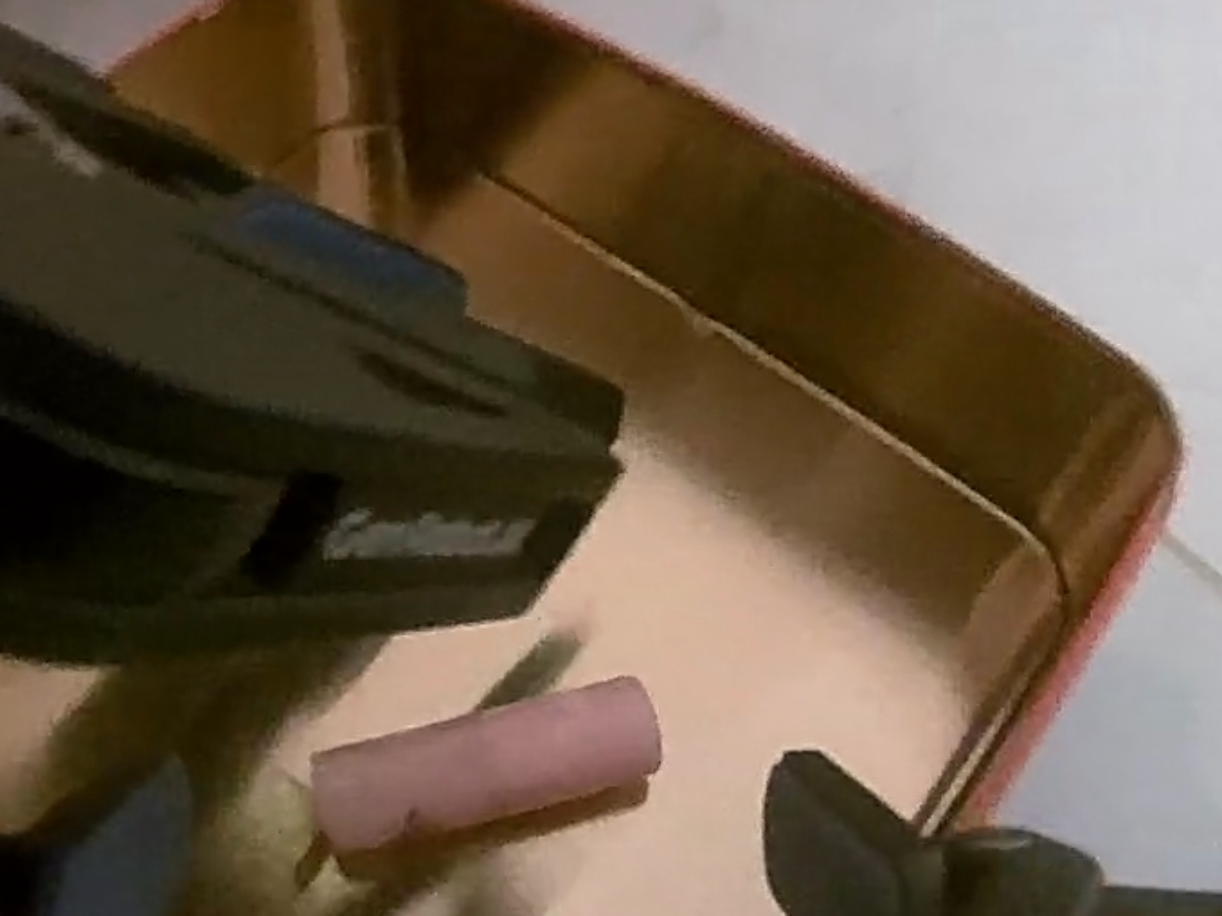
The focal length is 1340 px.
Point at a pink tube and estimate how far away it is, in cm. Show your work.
Position in the image: (584, 742)
Endpoints: (314, 810), (657, 723)
Size in the image = √((657 − 314)² + (810 − 723)²) = 354 px
Actual size ≈ 5.4 cm
Distance = focal length × actual size ÷ size in the image = 1340 × 5.4 ÷ 354 = 20.4 cm
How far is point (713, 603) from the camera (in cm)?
23.2
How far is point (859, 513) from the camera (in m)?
0.240
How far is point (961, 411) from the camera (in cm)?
22.5
